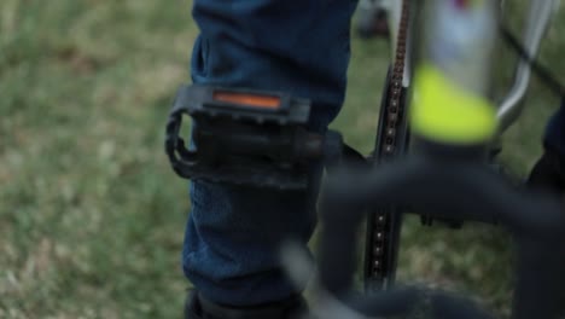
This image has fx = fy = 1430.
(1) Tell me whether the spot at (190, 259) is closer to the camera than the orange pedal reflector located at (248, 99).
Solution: No.
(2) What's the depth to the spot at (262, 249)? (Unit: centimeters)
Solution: About 111.0 centimeters.
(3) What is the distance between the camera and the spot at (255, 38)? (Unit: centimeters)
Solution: About 100.7 centimeters.
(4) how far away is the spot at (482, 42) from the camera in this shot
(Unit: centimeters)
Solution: About 79.3 centimeters.
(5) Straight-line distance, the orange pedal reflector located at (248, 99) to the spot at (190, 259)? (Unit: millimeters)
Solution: About 232 millimeters.
